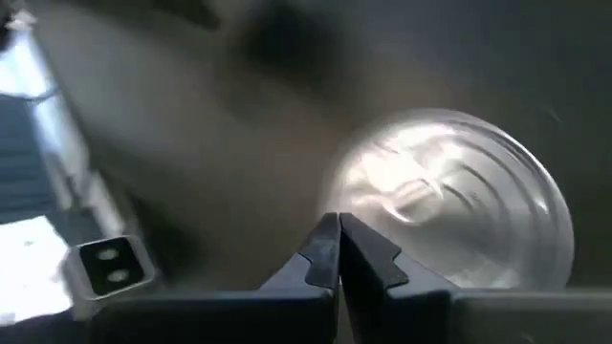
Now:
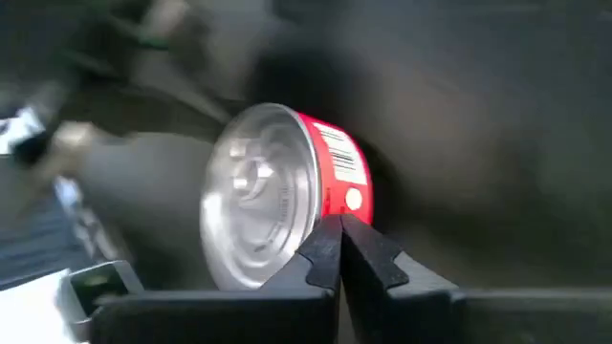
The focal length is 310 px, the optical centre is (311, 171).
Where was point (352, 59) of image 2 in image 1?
[446, 57]
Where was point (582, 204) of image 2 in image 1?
out of view
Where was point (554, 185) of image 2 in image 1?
out of view
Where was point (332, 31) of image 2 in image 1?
[428, 21]
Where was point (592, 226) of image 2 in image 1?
out of view
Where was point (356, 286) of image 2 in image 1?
on the gripper
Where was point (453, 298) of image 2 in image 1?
on the gripper
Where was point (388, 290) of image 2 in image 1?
on the gripper
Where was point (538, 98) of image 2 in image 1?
out of view
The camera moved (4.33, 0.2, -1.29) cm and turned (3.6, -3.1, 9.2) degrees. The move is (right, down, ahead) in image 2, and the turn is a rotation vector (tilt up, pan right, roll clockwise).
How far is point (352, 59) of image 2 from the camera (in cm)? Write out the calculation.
Match in image 1: (446, 57)
Lens distortion: small
Corrected for the turn = (446, 57) rotated by (-3.6, 3.1, -9.2) degrees = (444, 55)
Parallax in x = 444 − 352 = 92 px
Pixels from centre = 444 − 311 = 133 px
Depth = (focal length × move right − pixels from centre × move ahead) / parallax = (310 × 4.33 − 133 × (-1.29)) / 92 = (1342.3 − (-171.57)) / 92 = 1513.87 / 92 = 16.5 cm
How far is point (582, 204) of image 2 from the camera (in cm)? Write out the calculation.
Match in image 1: out of view, so can't triangulate
Depth by eye ≈ 11.5 cm
